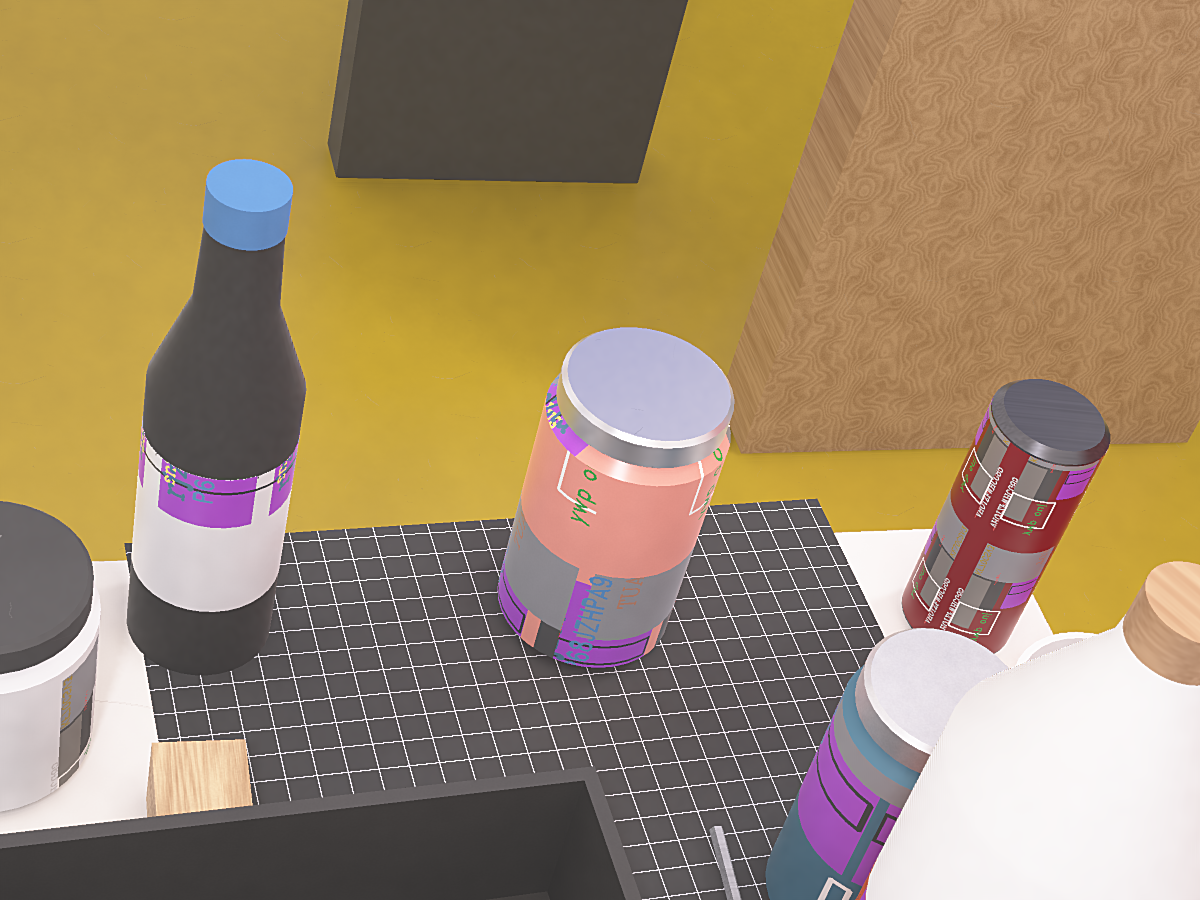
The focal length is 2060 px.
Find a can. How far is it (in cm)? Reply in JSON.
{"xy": [1006, 511], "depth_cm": 88.4}
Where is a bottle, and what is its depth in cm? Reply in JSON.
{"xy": [219, 440], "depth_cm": 75.9}
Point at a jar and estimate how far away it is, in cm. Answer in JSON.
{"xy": [615, 496], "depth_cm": 82.0}
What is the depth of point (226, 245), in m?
0.717
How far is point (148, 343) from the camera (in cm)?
225.8
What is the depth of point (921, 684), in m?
0.746
